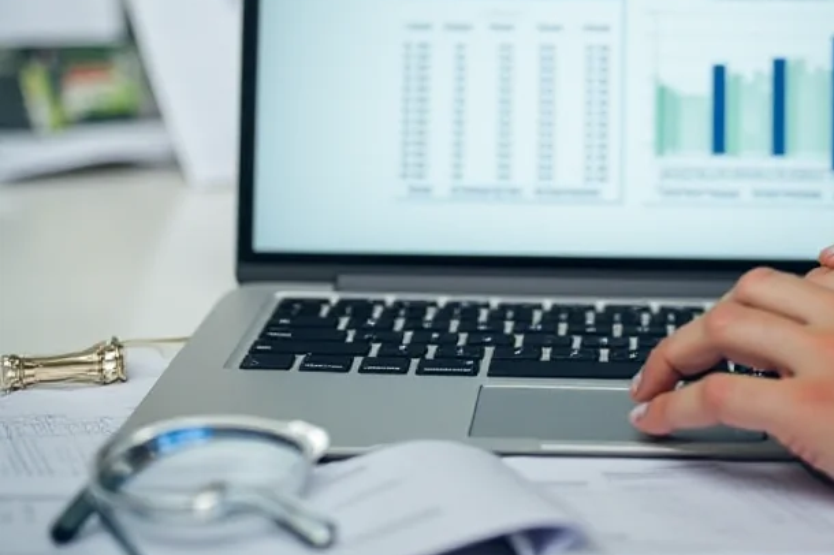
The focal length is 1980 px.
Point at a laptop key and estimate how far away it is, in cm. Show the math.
Position in the image: (562, 369)
Edges: (490, 368), (635, 371)
Size in the image = √((635 - 490)² + (371 - 368)²) = 145 px
Actual size ≈ 4.6 cm
Depth = focal length · actual size / size in the image = 1980 · 4.6 / 145 = 62.8 cm
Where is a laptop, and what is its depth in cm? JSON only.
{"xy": [615, 48], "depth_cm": 76.0}
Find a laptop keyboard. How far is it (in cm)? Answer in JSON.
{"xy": [486, 335], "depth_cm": 66.8}
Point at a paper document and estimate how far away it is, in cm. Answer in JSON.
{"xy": [532, 518], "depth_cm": 49.5}
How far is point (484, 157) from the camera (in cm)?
75.9
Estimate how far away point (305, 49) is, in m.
0.761
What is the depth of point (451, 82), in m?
0.759
